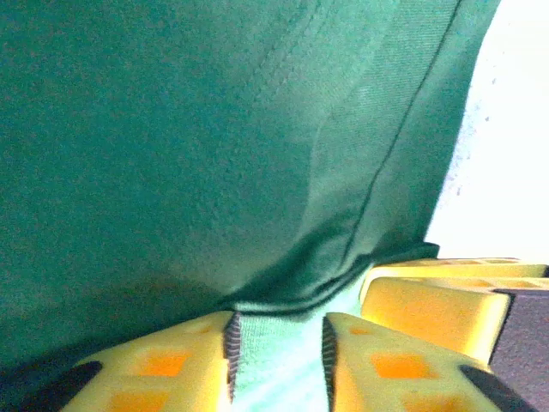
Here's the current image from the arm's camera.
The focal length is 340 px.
Between the spot at pixel (x=268, y=36) and the spot at pixel (x=311, y=366), the one that lies farther from the camera is the spot at pixel (x=311, y=366).
Between the spot at pixel (x=496, y=294) and the spot at pixel (x=413, y=256), the one that lies farther from the camera is the spot at pixel (x=413, y=256).
Between the spot at pixel (x=80, y=157) and the spot at pixel (x=375, y=202), the one that lies farther from the camera is the spot at pixel (x=375, y=202).
In camera coordinates, the spot at pixel (x=184, y=358) has a depth of 2.6 inches.
The segment joining the spot at pixel (x=184, y=358) and the spot at pixel (x=375, y=202) has a length of 3.3 inches.
